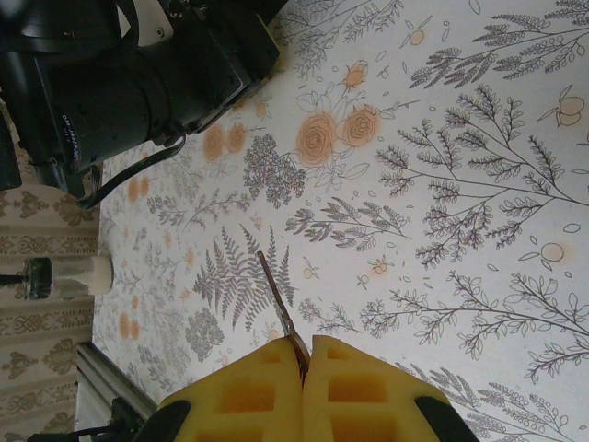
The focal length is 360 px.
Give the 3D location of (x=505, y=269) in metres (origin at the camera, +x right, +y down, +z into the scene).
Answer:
(0.108, 0.025, 0.185)

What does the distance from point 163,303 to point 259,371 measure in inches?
16.38

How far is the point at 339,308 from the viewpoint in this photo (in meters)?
0.258

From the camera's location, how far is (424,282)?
8.45 inches

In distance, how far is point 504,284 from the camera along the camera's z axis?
0.605 ft

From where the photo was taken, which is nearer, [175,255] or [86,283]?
[175,255]

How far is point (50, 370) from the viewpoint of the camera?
661mm

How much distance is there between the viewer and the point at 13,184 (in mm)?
169

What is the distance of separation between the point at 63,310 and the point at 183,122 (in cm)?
60.8

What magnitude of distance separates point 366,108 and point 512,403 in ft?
0.637

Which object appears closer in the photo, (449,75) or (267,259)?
(449,75)

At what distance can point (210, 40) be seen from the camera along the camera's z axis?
23.7cm

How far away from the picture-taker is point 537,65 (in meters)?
0.178

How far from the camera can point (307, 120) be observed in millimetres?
288

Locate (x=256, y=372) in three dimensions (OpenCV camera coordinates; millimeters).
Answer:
(-8, 31, 73)

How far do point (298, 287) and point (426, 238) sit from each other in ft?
0.372

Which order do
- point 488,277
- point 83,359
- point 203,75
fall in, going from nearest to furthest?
1. point 488,277
2. point 203,75
3. point 83,359

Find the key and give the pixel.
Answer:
[277,295]
